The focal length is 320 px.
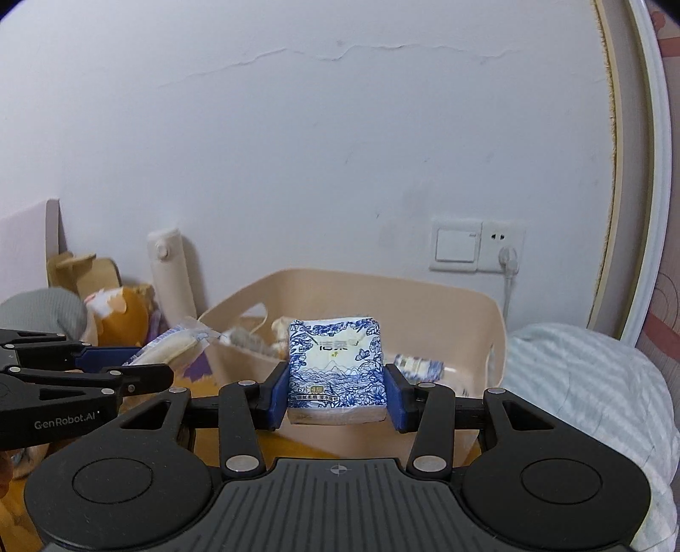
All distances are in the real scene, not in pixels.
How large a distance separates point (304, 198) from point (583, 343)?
0.468m

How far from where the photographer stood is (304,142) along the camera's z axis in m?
0.441

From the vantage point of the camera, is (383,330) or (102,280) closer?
(383,330)

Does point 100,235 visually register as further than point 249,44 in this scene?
Yes

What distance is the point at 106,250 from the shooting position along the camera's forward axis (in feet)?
1.730

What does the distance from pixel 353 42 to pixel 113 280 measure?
580 millimetres

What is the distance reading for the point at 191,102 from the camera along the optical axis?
0.411 metres

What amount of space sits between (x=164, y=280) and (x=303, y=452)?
36.6 cm

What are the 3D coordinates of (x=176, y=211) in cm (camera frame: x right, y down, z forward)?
(-28.7, -15.4, 49.3)

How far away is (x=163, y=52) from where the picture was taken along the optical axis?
1.199ft

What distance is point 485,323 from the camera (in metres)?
0.339

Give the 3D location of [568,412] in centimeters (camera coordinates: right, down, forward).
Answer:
(26.4, 13.1, 28.0)

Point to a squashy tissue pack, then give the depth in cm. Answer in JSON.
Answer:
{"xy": [336, 365], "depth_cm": 14.0}

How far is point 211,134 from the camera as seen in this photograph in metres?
0.437

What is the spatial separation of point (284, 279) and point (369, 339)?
30.1 centimetres

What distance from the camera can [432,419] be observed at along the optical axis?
0.252 ft

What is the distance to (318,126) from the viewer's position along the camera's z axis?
1.411 feet

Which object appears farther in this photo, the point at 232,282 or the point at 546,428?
the point at 232,282
